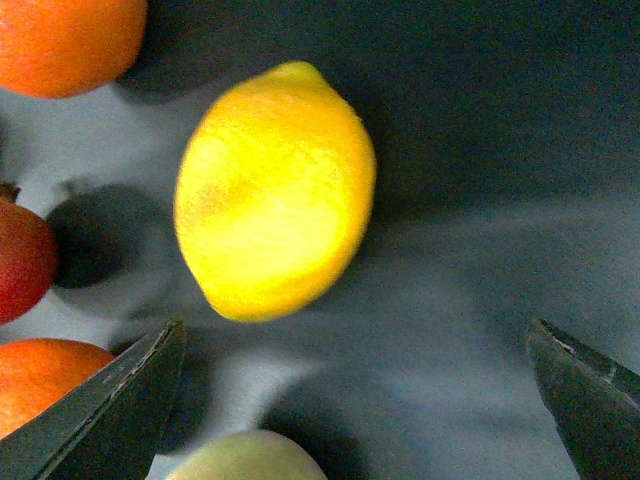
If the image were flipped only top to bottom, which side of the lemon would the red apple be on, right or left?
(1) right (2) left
2
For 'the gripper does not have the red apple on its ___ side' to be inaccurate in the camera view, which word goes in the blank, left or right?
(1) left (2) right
1
